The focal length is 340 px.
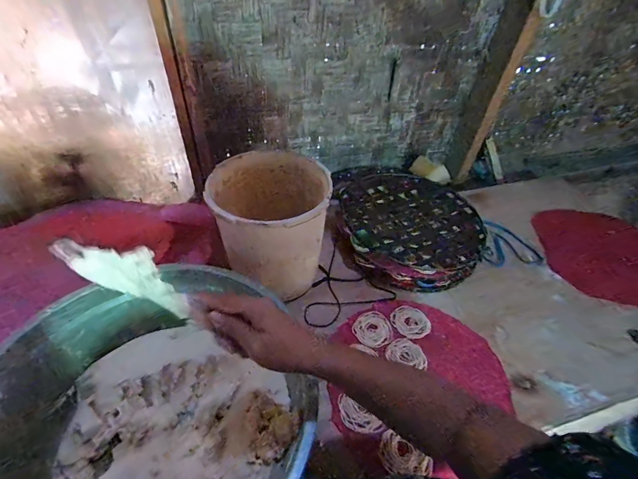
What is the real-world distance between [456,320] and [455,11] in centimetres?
81.5

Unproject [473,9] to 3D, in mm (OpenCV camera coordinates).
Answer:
(429, -637, 943)

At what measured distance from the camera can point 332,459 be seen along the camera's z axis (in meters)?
0.537

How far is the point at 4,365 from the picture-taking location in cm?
44.4

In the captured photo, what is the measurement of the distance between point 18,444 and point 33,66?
69.8 centimetres

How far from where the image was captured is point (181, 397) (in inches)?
22.03

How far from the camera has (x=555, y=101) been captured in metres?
1.207

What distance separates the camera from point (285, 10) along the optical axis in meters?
0.796

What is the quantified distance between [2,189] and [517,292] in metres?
1.235

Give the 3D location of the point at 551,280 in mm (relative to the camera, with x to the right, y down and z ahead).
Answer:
(541, 95, 794)

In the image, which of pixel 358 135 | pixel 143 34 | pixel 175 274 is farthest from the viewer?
pixel 358 135

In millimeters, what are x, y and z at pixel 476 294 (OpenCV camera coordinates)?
(357, 126, 775)

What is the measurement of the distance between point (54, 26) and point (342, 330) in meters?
0.830

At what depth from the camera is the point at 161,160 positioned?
905 millimetres

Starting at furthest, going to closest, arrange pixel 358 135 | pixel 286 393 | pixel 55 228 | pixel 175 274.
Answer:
pixel 358 135
pixel 55 228
pixel 175 274
pixel 286 393

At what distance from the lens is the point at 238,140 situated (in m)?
0.953

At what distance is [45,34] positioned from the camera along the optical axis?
67.2 cm

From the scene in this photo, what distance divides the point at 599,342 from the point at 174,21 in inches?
42.41

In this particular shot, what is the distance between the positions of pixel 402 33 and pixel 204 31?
50.7cm

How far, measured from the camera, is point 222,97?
0.872 meters

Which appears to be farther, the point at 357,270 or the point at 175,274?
the point at 357,270

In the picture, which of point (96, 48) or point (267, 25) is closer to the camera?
point (96, 48)

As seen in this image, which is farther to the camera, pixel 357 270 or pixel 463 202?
pixel 463 202
